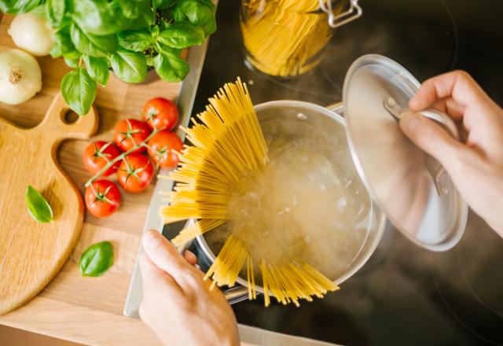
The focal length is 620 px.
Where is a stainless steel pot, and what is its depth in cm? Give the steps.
Location: (317, 120)
Opposite edges: (262, 293), (313, 104)
Apparent span = √((313 − 262)² + (293 − 104)²) = 196 px
True span ≈ 20.3 cm
Distance from the camera = focal length × true span ÷ apparent span = 620 × 20.3 ÷ 196 = 64.2 cm
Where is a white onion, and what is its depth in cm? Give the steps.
Location: (32, 34)
Opposite edges: (12, 20), (51, 47)
Apparent span = √((51 − 12)² + (47 − 20)²) = 47 px
True span ≈ 5.5 cm
Distance from the camera = focal length × true span ÷ apparent span = 620 × 5.5 ÷ 47 = 72.6 cm
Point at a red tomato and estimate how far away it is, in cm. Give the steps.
Location: (135, 172)
Opposite edges: (126, 190), (143, 155)
Apparent span = √((143 − 126)² + (190 − 155)²) = 39 px
True span ≈ 4.5 cm
Distance from the camera = focal length × true span ÷ apparent span = 620 × 4.5 ÷ 39 = 71.5 cm
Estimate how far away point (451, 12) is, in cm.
80.2
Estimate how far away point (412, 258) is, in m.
0.728
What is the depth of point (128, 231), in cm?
72.4
